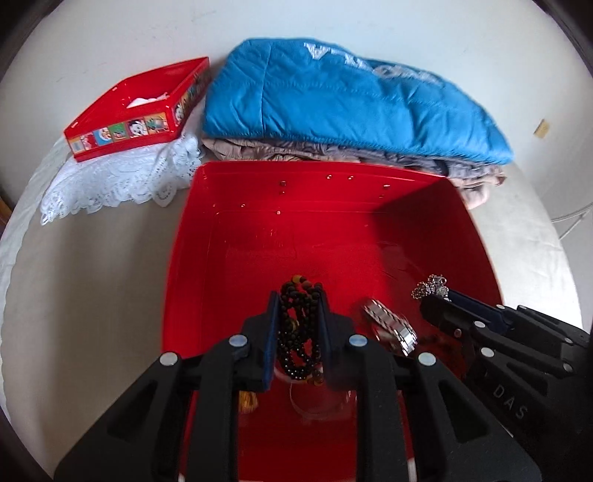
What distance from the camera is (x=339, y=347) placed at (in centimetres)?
7.7

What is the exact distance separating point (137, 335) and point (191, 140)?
0.221m

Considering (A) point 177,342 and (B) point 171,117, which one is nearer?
(A) point 177,342

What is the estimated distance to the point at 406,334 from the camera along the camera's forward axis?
0.156 metres

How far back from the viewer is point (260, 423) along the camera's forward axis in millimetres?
133

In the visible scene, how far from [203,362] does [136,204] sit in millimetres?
244

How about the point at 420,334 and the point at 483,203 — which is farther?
the point at 483,203

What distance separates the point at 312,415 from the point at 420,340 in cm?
11.7

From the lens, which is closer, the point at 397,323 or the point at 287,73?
the point at 397,323

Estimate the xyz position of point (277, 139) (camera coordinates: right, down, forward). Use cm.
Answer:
(-2.3, -11.5, 23.4)

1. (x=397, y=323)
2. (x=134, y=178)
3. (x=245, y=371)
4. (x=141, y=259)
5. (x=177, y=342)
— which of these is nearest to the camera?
(x=245, y=371)

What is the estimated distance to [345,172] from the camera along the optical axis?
19.4 centimetres

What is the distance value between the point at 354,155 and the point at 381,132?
46 millimetres

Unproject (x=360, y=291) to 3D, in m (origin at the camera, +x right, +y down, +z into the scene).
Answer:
(0.057, 0.044, 0.199)

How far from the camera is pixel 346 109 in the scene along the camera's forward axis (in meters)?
0.211

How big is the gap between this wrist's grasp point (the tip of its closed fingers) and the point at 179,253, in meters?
0.081

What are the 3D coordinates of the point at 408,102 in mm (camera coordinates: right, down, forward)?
(138, -175, 217)

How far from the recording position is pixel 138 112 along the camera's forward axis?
0.207 m

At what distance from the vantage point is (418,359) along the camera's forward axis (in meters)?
0.065

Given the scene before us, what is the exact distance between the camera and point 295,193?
21.3 cm

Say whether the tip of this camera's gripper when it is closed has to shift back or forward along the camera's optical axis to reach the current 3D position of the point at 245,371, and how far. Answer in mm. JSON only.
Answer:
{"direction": "back", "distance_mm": 64}

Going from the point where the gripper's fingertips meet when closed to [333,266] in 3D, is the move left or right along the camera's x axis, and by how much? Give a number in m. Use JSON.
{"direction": "right", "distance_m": 0.034}

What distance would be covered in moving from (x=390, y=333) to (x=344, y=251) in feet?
0.296

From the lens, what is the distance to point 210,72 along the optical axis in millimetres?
359

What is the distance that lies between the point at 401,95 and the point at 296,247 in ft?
0.752

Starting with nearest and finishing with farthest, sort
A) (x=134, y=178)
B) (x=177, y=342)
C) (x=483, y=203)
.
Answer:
(x=177, y=342) < (x=134, y=178) < (x=483, y=203)

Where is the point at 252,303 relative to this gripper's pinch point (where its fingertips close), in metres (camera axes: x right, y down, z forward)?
(-0.038, 0.016, 0.053)
